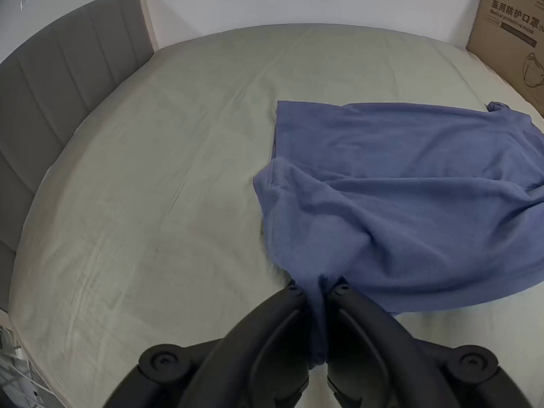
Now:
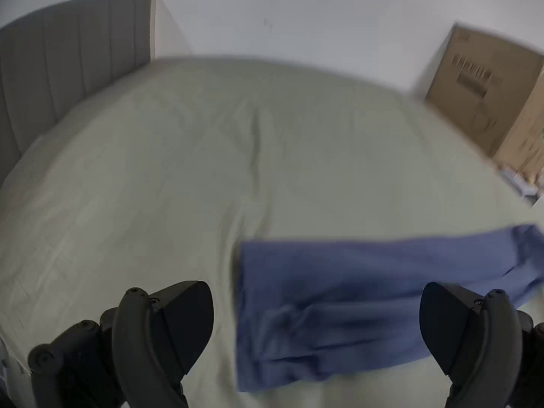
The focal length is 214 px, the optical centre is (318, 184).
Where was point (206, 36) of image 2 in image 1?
[209, 15]
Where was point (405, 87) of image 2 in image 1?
[442, 36]
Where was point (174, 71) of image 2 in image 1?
[176, 62]
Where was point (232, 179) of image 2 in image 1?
[245, 208]
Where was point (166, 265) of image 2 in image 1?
[184, 332]
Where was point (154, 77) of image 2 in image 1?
[155, 75]
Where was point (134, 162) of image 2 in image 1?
[135, 196]
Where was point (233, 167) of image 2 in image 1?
[246, 189]
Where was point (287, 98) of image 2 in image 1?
[308, 71]
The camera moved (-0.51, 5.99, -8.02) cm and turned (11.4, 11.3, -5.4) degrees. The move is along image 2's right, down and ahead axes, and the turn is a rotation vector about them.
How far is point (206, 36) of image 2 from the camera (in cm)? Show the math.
In image 1: (209, 15)
Lens distortion: too large to triangulate
Depth by eye ~ 76.1 cm
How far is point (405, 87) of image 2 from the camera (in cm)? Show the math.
In image 1: (442, 36)
Lens distortion: too large to triangulate
Depth by eye ~ 107.6 cm
